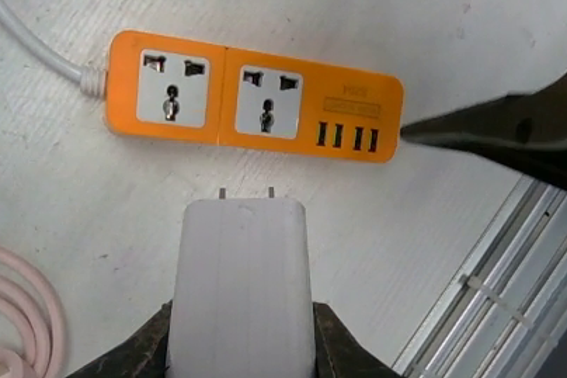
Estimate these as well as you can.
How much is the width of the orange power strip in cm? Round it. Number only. 5
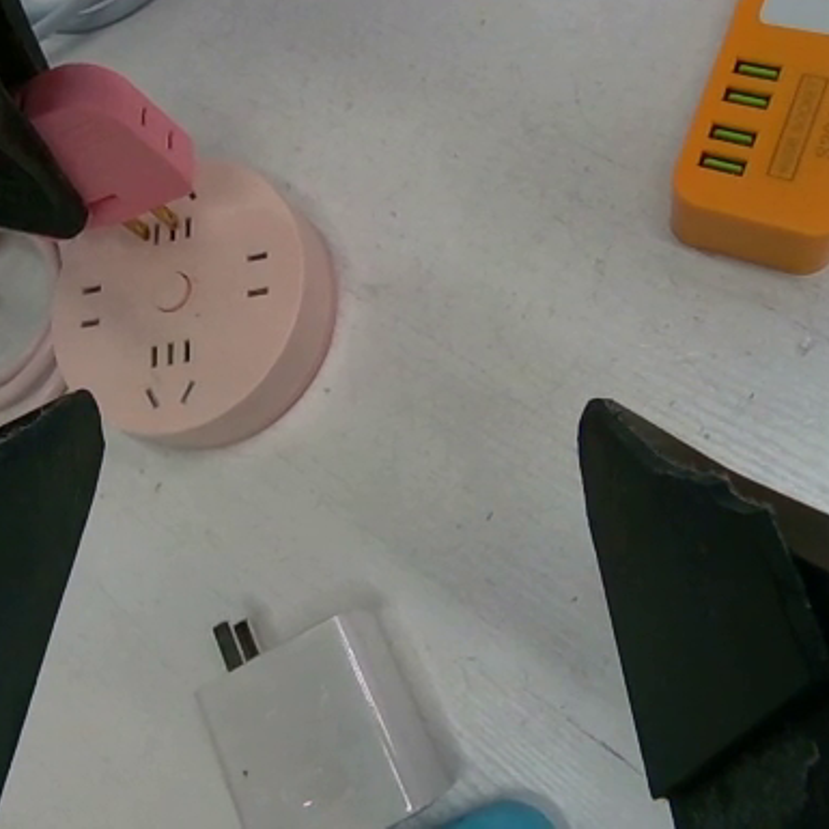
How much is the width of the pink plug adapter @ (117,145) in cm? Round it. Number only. 3
